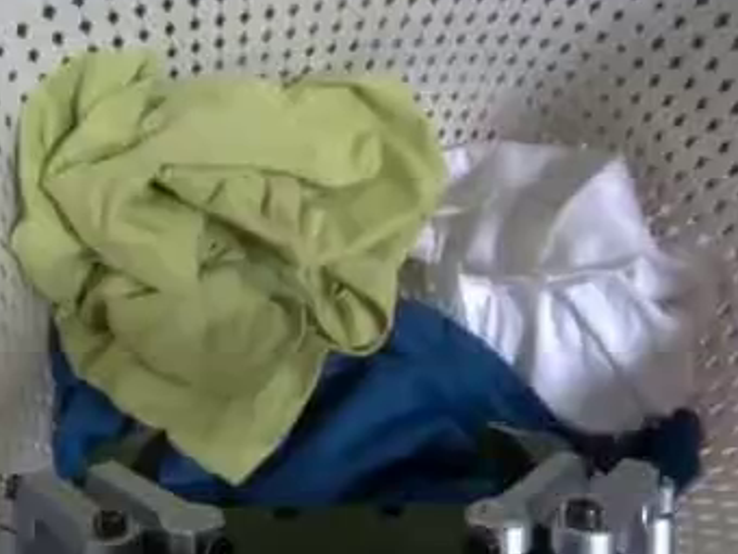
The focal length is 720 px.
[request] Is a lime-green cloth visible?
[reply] yes
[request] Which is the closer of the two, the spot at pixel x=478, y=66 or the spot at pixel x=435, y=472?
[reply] That would be the spot at pixel x=435, y=472.
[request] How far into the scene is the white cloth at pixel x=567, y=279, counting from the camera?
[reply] The depth is 35.2 centimeters.
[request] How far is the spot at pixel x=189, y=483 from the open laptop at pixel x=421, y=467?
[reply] I can't spot any open laptop.
